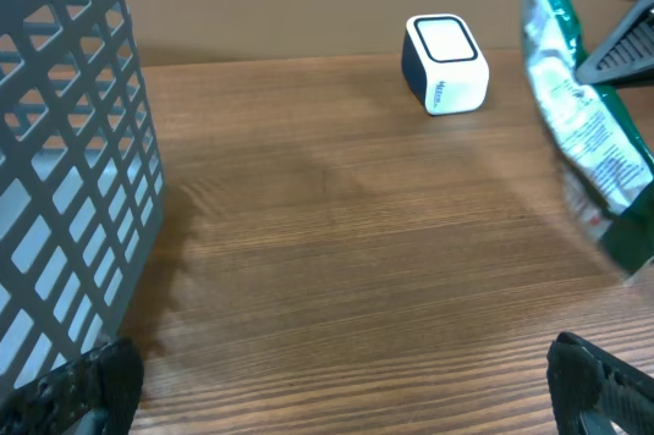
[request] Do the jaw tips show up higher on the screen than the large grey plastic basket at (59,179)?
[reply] no
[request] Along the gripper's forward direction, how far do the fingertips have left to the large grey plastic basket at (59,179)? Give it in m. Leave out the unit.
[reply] 0.110
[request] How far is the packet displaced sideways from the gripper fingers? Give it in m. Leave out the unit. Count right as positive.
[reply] +0.211
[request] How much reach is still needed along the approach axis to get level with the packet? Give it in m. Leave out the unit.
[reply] 0.191
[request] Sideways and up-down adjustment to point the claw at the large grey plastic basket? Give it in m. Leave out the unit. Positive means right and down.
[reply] [-0.141, -0.003]
